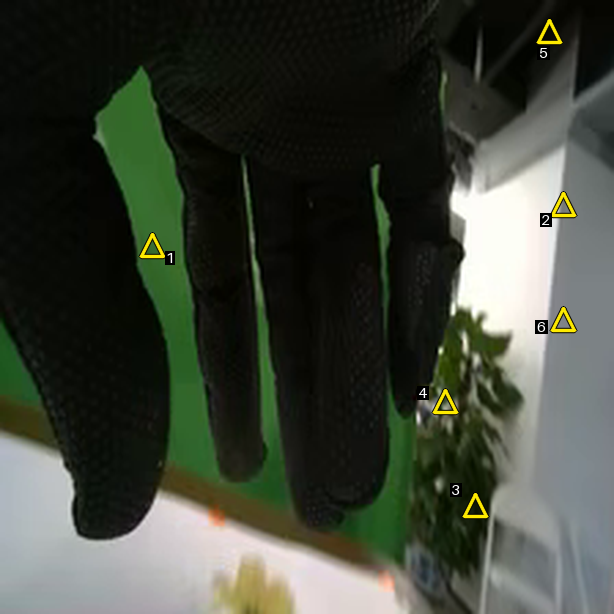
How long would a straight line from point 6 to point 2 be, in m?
0.5 m

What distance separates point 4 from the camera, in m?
2.6 m

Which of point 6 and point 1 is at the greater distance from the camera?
Point 6

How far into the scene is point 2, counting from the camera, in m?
2.3 m

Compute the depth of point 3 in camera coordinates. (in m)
2.4 m

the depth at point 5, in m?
2.7 m

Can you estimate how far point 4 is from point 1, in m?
2.3 m

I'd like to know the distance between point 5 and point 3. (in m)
2.4 m

